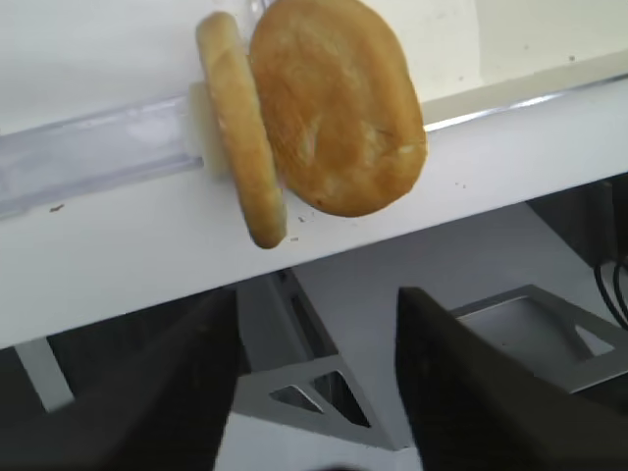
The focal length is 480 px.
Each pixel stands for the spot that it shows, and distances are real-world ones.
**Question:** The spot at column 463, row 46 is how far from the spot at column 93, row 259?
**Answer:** Straight line: 21.8 centimeters.

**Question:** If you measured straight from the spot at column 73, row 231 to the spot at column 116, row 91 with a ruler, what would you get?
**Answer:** I'd say 7.2 centimeters.

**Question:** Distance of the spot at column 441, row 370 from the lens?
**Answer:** I'd say 8.6 centimeters.

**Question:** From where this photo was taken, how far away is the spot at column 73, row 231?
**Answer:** Approximately 24.0 centimeters.

